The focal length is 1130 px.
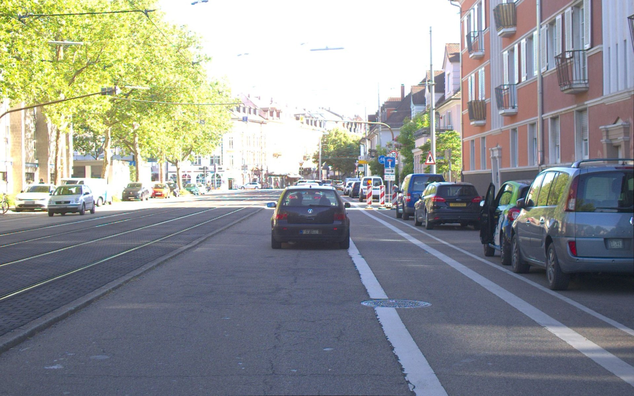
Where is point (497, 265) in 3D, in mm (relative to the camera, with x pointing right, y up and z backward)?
(3285, -1283, -20379)

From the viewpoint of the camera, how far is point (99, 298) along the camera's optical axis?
13.7 metres

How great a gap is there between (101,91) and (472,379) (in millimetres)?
61665

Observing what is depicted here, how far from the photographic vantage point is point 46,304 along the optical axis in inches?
500

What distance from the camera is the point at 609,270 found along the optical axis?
1480 cm

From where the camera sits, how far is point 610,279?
51.3ft

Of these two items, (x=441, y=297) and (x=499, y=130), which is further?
(x=499, y=130)

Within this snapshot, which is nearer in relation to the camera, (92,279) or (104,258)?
(92,279)

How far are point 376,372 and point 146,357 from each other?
2071mm

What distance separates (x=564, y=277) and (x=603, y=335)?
4238mm

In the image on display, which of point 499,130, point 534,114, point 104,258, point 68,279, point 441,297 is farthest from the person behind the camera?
point 499,130

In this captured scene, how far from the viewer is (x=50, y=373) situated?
28.7 feet

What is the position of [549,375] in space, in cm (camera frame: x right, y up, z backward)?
(188, -144, -908)

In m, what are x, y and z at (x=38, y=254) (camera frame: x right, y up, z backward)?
(-5.19, -1.12, -21.23)

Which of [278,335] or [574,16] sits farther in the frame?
[574,16]

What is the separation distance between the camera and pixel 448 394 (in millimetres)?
8123

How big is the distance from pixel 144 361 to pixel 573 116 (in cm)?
2803

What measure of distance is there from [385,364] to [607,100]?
915 inches

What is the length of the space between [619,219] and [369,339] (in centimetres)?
529

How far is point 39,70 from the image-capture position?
57.5 m

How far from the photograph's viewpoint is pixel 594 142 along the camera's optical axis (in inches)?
1323

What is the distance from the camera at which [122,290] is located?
589 inches

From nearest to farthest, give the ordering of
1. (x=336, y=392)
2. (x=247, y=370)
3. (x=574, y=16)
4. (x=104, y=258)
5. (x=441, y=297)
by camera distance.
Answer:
1. (x=336, y=392)
2. (x=247, y=370)
3. (x=441, y=297)
4. (x=104, y=258)
5. (x=574, y=16)
